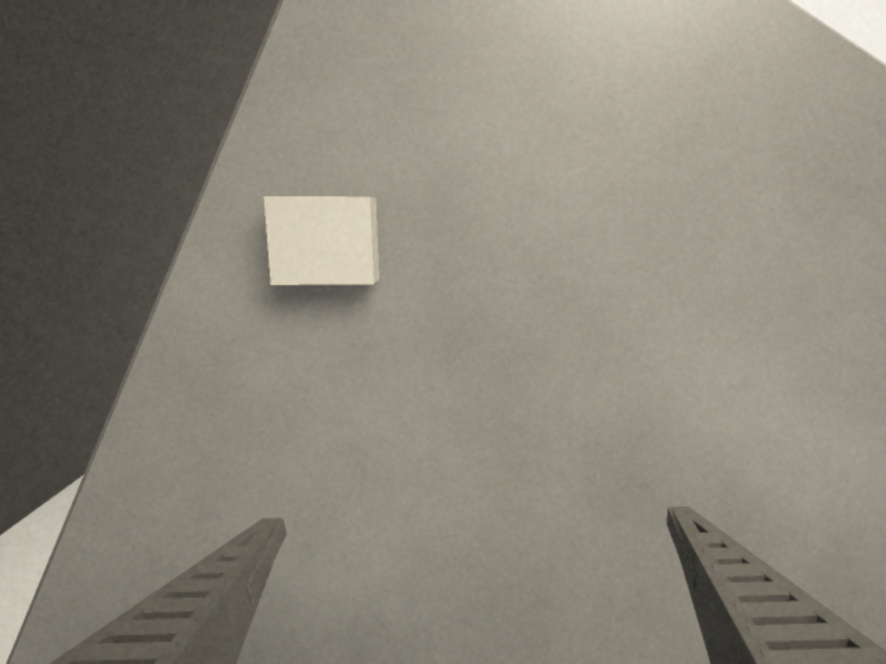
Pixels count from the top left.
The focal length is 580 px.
> gripper to the spot at (375, 86): go left or go right?
left
> gripper to the block: go left or go right?
left
> gripper to the spot at (640, 394): go left or go right?
right
